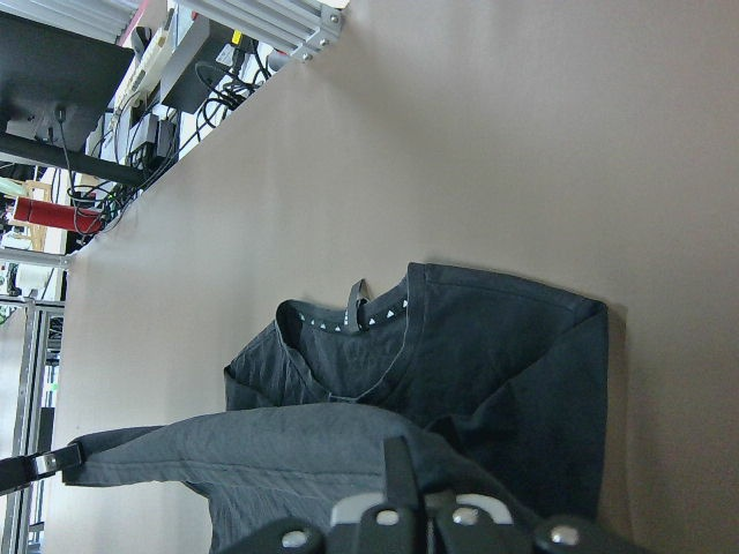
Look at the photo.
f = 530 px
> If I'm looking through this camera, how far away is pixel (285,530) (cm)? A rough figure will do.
It's 11 cm away.
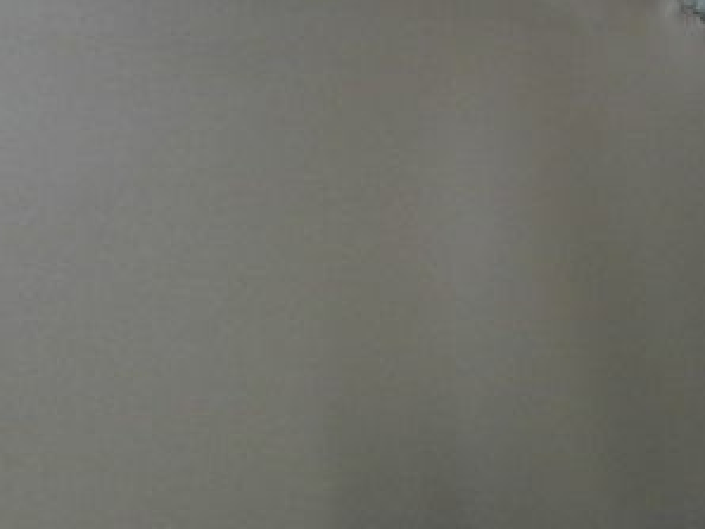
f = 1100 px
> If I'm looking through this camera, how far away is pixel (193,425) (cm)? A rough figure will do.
It's 28 cm away.
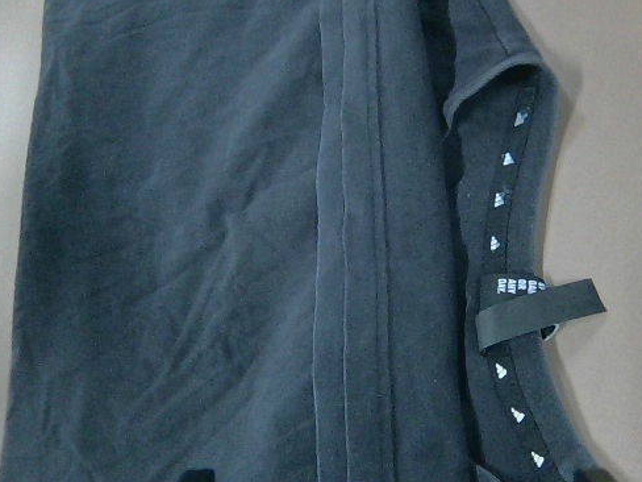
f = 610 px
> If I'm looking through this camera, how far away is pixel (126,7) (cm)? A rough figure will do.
It's 50 cm away.
